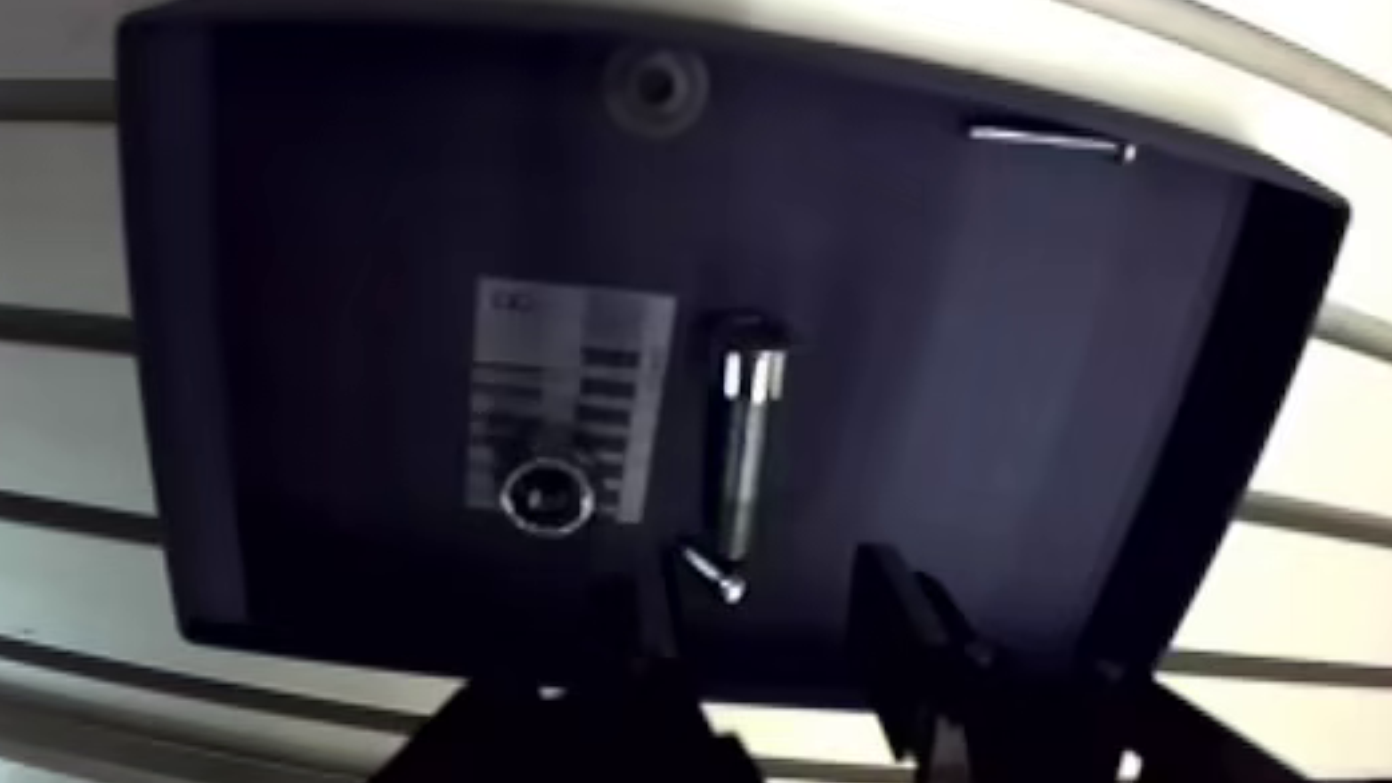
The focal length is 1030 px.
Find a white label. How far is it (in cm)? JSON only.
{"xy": [567, 402], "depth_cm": 19.5}
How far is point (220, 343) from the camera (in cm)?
16.8
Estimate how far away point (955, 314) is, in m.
0.183
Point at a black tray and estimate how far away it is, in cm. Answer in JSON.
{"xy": [313, 265], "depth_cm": 18.2}
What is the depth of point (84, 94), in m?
0.174
